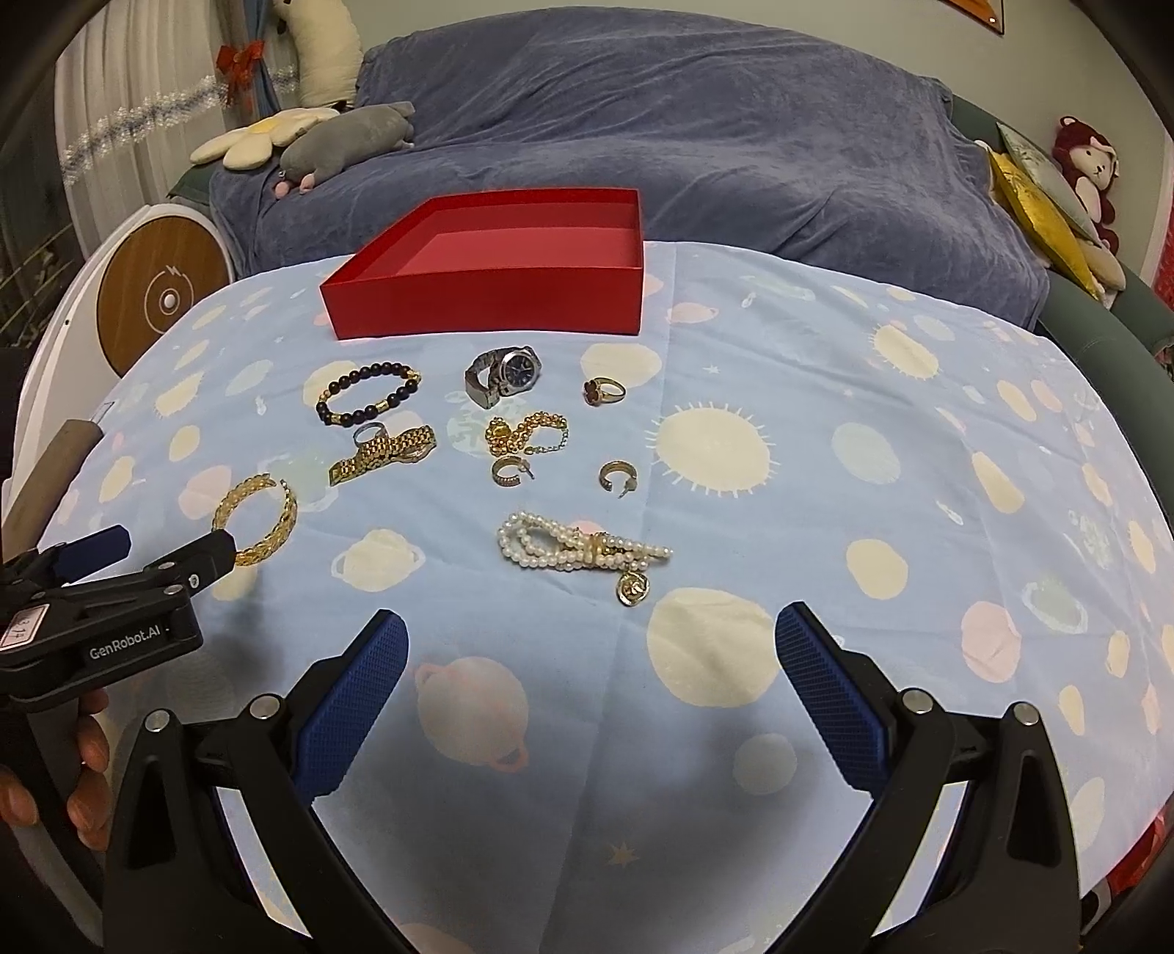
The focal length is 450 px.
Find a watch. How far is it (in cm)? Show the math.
Location: (515, 369)
Edges: (466, 390), (537, 357)
Span in the image = √((537 - 466)² + (390 - 357)²) = 78 px
Physical span ≈ 4.6 cm
Depth = focal length × physical span / span in the image = 450 × 4.6 / 78 = 26.5 cm
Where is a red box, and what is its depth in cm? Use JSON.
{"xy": [462, 276], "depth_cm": 27.6}
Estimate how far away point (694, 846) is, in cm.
10.9
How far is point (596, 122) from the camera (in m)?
0.925
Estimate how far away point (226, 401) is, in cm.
27.1
